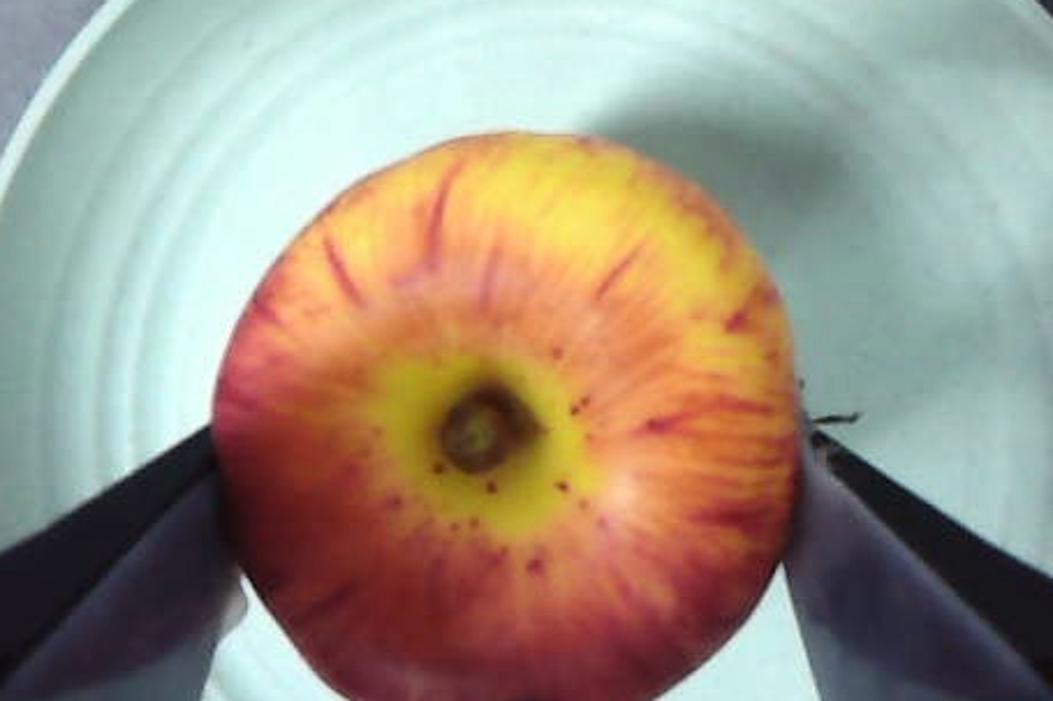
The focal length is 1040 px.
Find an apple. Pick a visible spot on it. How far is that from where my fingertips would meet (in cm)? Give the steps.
Where the fingertips would meet: at (515, 443), depth ≈ 13.4 cm
Apple: at (505, 431), depth ≈ 11.1 cm
Ahead = object depth - fingertip depth = 11.1 - 13.4 = -2.3 cm
Right of the fingertips ≈ -0.1 cm
Down from the fingertips ≈ -0.6 cm
Straight-line distance = sqrt(ahead^2 + right^2 + down^2) = sqrt((-2.3)^2 + (-0.1)^2 + (-0.6)^2) = 2.4 cm
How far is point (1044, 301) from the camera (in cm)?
16.4
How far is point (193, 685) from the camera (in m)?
0.110
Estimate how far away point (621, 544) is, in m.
0.106
